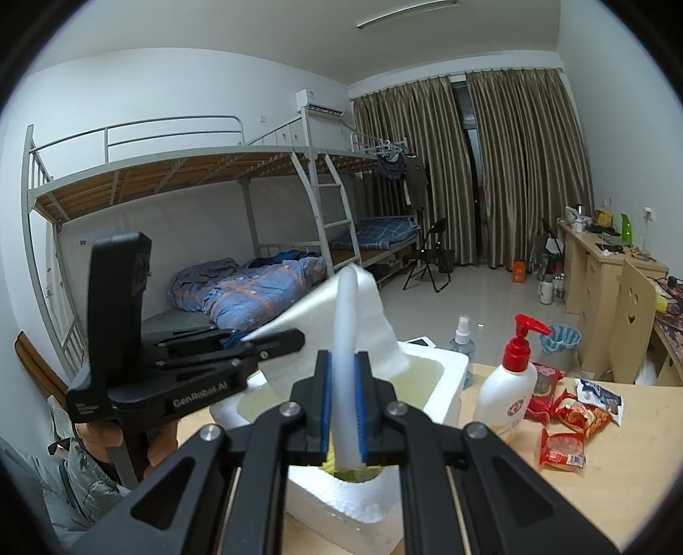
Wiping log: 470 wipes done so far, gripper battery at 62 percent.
<question>Work out how far the red-capped pump bottle at <510, 384> is from the camera's viewpoint. Reply in plain English.</question>
<answer>The distance from the camera to the red-capped pump bottle at <510, 384> comes out to 0.20 meters.</answer>
<question>How far into the scene is the spray bottle at <461, 341>, counting from the camera? Reply in plain English.</question>
<answer>The spray bottle at <461, 341> lies at roughly 0.35 meters from the camera.</answer>
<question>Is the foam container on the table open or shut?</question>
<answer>Open at the top</answer>
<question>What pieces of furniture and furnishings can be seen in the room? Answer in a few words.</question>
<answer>Bunk beds, desks, chairs, curtains</answer>
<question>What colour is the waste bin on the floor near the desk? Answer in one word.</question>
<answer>Blue</answer>
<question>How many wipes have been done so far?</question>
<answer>470 wipes have been done so far.</answer>
<question>Measure how much further back the box at <444, 376> is relative to the white cloth at <345, 341>. Reply in plain English.</question>
<answer>Subtracting the depth of the white cloth at <345, 341> from that of the box at <444, 376> gives 0.08 meters.</answer>
